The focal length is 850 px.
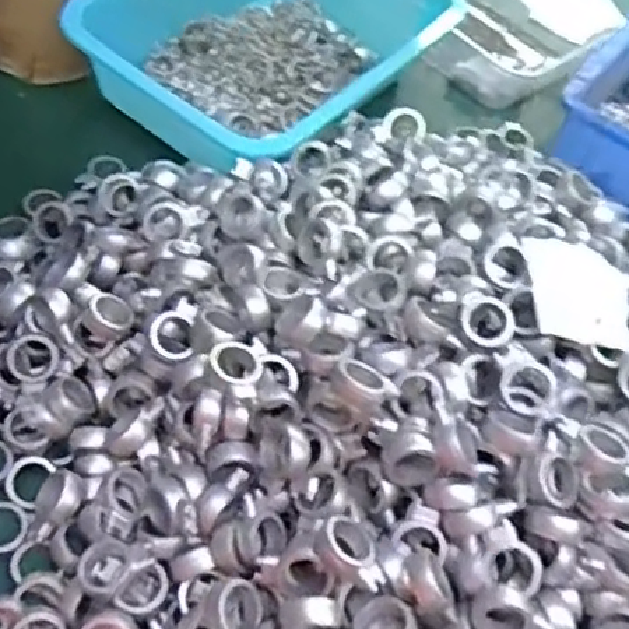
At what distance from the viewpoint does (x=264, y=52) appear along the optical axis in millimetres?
640

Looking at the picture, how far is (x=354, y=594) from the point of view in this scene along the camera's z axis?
0.38 metres

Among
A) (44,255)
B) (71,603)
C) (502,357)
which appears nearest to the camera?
(71,603)

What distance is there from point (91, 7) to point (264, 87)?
13.8cm

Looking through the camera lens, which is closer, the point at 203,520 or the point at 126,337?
the point at 203,520

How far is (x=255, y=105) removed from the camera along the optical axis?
0.61 m

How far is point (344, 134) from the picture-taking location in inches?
21.58

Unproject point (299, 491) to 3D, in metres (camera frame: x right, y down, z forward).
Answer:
(-0.007, 0.082, 0.400)

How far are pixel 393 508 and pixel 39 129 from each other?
1.301 ft

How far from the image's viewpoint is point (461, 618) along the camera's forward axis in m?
0.38

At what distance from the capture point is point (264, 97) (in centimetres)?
62.2

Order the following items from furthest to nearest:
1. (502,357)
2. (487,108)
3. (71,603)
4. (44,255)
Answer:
(487,108), (44,255), (502,357), (71,603)

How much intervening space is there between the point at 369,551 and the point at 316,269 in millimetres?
151

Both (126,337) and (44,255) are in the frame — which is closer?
(126,337)

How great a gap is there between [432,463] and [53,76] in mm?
405

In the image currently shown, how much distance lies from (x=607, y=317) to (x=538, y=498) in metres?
0.10

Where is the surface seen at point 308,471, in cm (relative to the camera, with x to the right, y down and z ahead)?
(-0.3, 7.3, 39.7)

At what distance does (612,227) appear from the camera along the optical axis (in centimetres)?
52.7

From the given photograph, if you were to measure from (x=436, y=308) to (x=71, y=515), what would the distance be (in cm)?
20.6

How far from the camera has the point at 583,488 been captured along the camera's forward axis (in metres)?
0.41

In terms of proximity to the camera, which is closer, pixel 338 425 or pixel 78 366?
pixel 338 425

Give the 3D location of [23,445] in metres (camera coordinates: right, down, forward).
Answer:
(-0.152, 0.068, 0.436)

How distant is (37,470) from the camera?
42.5 cm
